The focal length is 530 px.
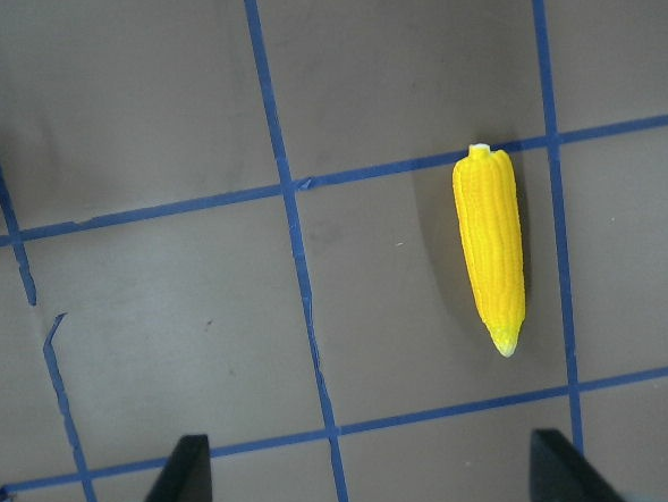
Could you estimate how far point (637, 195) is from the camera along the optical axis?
477 mm

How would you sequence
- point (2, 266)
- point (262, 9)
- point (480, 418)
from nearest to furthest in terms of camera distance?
point (262, 9) < point (2, 266) < point (480, 418)

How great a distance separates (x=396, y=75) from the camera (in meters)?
0.448

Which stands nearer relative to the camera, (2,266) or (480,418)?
(2,266)

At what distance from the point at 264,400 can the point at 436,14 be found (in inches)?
14.79

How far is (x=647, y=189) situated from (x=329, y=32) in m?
0.314

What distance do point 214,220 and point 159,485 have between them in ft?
1.190

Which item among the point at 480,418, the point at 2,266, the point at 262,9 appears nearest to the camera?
the point at 262,9

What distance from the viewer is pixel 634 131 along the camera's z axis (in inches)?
18.31

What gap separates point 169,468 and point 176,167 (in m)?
0.366

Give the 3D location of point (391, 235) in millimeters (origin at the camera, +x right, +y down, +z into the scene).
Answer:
(52, -14, 474)

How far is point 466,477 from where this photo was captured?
525 mm

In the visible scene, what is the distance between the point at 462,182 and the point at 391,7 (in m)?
0.156

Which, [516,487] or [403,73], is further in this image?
[516,487]

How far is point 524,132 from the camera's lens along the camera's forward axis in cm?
46.1

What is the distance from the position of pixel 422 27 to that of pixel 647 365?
38.0 centimetres

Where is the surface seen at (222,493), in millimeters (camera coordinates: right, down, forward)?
(-110, 240, 518)

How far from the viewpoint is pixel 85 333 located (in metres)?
0.480

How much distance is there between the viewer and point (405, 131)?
0.457 metres

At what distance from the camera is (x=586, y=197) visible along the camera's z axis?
1.558 ft

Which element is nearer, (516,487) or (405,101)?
(405,101)

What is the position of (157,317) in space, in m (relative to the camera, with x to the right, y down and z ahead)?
(-0.162, 0.061, 0.480)

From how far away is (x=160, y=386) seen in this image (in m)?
0.493
